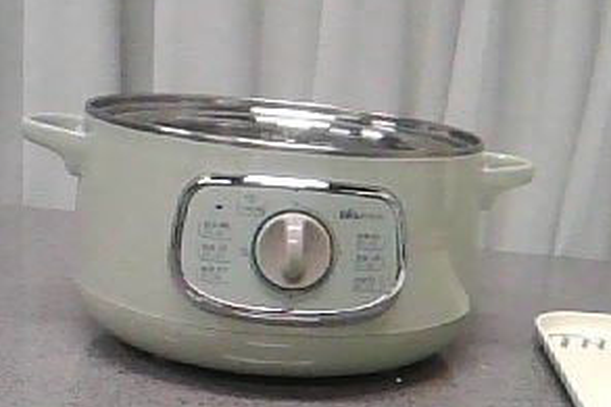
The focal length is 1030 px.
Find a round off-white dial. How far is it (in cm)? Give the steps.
Position in the image: (295, 251)
Opposite edges: (265, 222), (321, 278)
Apparent size = √((321 − 265)² + (278 − 222)²) = 79 px
Real size ≈ 4.0 cm
Distance = focal length × real size ÷ apparent size = 1030 × 4.0 ÷ 79 = 52.2 cm
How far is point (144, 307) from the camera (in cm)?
54.5
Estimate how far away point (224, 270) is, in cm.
52.0
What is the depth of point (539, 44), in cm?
95.2
